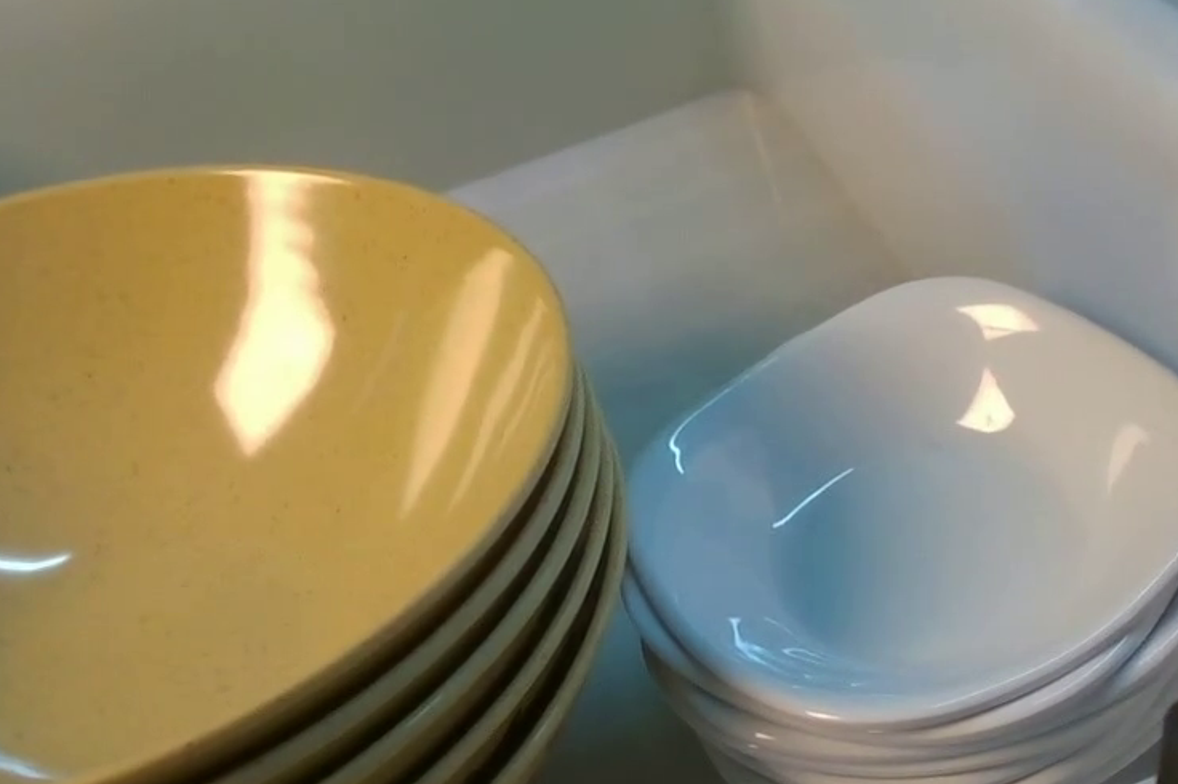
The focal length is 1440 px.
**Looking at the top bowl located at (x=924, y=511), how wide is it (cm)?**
12.5 cm

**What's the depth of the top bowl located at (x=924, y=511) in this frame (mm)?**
346 mm

